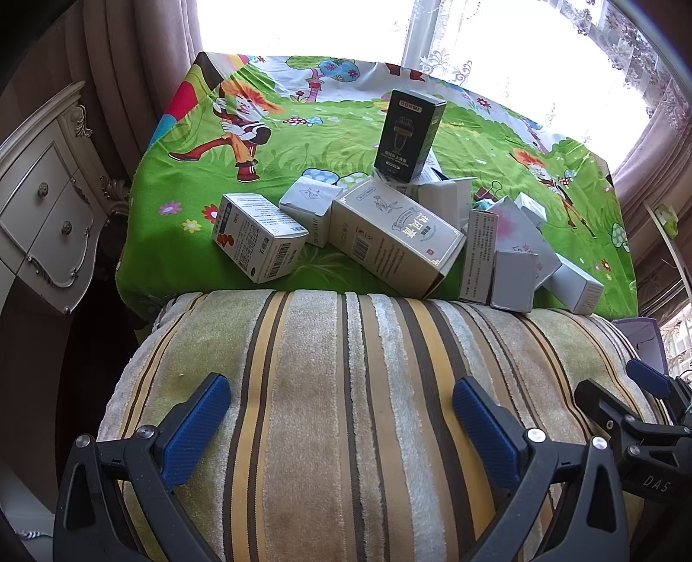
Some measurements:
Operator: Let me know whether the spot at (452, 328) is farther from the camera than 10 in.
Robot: no
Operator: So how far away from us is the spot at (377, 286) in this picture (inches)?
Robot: Around 8.5 in.
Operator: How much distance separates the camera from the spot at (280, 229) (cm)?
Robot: It's 17.6 cm away.
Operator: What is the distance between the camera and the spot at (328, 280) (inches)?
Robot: Roughly 8.5 in from the viewpoint.
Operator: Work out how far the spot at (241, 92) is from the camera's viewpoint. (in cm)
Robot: 32.2 cm, roughly.
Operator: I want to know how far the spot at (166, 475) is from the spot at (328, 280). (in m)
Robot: 0.181 m
